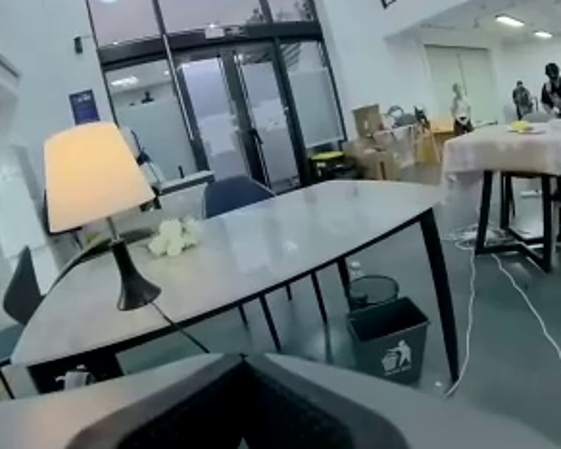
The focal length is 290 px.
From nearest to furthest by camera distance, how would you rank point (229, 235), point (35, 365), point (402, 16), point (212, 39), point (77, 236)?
1. point (35, 365)
2. point (229, 235)
3. point (77, 236)
4. point (212, 39)
5. point (402, 16)

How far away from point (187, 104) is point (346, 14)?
308.7 cm

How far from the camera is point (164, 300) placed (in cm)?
54.7

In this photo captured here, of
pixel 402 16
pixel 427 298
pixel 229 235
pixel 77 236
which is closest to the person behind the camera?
pixel 229 235

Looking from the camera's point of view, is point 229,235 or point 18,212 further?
point 18,212

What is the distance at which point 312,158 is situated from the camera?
14.667 feet

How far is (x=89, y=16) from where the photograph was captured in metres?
2.714

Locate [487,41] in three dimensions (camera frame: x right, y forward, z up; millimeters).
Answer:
(4754, 5186, 3992)

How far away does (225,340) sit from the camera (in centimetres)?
153.4

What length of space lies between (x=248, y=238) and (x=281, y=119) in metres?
3.853

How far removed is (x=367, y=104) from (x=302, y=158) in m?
1.450

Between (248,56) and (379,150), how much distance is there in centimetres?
240.1

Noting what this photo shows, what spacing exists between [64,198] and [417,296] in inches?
66.53

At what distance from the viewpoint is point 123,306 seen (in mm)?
533

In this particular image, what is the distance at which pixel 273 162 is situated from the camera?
4326mm

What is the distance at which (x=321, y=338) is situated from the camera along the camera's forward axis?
1.410m

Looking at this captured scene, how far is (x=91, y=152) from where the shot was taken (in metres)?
0.428

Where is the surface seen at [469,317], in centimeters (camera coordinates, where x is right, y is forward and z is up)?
(92.1, 127.5, -45.1)

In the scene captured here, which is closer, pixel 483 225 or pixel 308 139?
pixel 483 225

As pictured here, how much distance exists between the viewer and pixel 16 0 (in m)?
2.148

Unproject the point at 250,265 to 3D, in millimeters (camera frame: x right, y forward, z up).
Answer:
(-64, 631, -91)

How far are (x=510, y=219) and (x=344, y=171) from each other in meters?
2.513

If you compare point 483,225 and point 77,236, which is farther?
point 77,236
